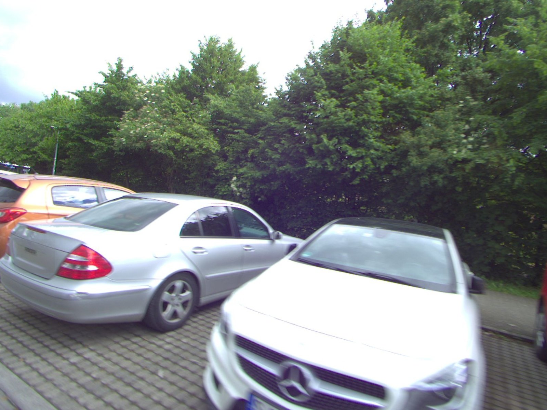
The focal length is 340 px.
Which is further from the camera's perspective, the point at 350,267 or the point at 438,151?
the point at 438,151

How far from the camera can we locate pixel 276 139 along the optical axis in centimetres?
1193

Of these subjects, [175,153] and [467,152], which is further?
[175,153]

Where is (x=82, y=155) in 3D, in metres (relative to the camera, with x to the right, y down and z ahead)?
(-10.54, -2.62, 18.86)

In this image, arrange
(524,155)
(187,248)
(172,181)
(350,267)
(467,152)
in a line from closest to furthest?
(187,248) → (350,267) → (524,155) → (467,152) → (172,181)

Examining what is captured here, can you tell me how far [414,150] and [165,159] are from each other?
33.9 feet

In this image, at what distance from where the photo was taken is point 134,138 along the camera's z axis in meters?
13.9

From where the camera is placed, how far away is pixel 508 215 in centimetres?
934

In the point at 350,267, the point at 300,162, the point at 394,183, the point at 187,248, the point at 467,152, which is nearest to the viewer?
the point at 187,248

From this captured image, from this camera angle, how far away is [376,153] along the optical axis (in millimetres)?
9550

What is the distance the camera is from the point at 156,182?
17544 mm

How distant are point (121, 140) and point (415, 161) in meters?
11.6

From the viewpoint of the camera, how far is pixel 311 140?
1042 centimetres

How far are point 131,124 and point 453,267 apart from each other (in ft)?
45.2

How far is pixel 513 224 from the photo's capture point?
9151mm

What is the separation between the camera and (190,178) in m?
14.6

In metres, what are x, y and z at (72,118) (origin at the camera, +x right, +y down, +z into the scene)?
(-10.93, -4.50, 18.65)

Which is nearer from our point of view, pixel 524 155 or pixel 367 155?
pixel 524 155

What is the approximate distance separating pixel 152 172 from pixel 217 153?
4.81 m

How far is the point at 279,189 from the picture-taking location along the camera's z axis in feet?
42.3

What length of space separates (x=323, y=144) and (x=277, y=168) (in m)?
2.08

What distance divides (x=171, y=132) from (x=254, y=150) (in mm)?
3227

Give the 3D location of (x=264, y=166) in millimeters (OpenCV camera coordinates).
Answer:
(-325, -1397, 12981)
